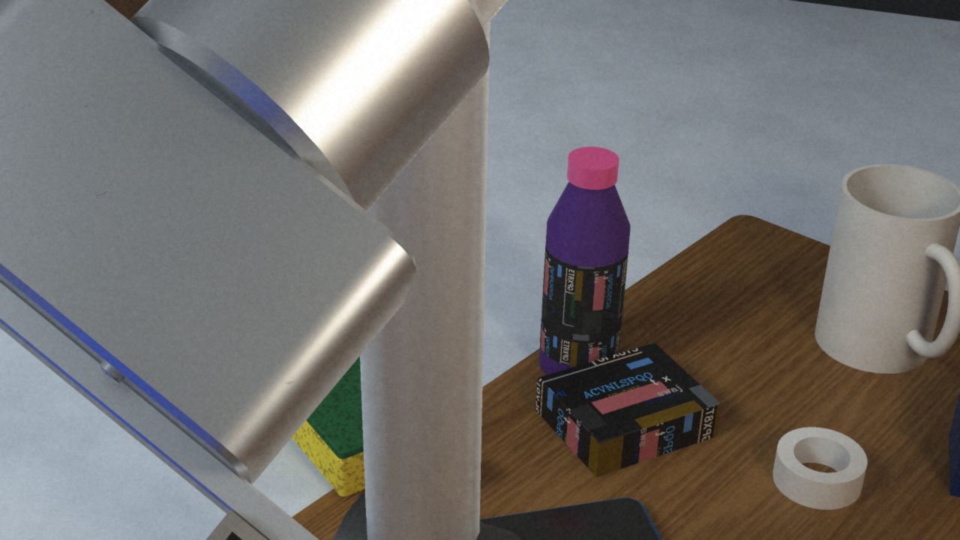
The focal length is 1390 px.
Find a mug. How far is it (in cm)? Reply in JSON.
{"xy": [891, 270], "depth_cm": 85.4}
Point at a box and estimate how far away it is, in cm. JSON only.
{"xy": [627, 409], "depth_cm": 81.1}
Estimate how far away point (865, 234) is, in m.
0.85
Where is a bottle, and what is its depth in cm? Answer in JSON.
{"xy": [584, 265], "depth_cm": 82.7}
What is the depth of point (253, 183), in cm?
25.7
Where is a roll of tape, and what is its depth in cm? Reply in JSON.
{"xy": [816, 482], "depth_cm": 77.1}
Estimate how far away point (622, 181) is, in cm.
111.2
